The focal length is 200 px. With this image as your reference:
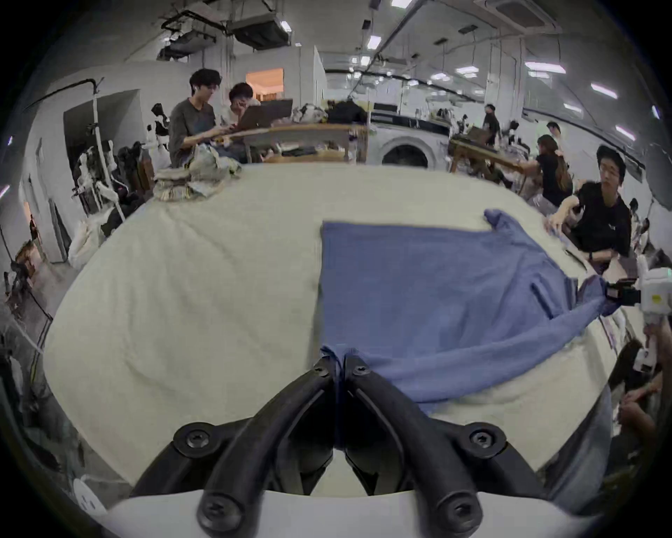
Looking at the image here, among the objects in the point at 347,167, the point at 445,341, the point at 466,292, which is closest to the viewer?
the point at 445,341

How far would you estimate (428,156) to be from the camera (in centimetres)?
116.0

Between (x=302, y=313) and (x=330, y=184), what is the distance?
19.00 inches

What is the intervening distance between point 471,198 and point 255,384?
85.6 cm

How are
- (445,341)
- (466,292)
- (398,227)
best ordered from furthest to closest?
1. (398,227)
2. (466,292)
3. (445,341)

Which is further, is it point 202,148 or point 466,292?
point 202,148

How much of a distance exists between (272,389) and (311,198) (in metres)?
0.46

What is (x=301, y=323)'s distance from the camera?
0.24 m

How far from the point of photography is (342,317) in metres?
0.25

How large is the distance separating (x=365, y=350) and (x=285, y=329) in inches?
3.88

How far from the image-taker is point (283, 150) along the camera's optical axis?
165.3 cm

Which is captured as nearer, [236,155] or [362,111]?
[362,111]

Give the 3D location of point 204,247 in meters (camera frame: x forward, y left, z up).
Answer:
(0.342, 0.264, 0.045)

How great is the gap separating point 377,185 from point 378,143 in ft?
2.46

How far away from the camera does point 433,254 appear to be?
345 mm

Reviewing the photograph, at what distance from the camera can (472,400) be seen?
0.520ft

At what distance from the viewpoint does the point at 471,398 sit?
0.16 m

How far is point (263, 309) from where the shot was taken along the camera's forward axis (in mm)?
250

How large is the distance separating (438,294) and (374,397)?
0.809 feet

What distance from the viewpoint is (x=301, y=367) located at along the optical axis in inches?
7.83

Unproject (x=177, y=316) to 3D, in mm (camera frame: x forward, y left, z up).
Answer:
(227, 232, -68)

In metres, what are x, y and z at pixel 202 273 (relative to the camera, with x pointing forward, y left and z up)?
(0.291, 0.227, -0.006)
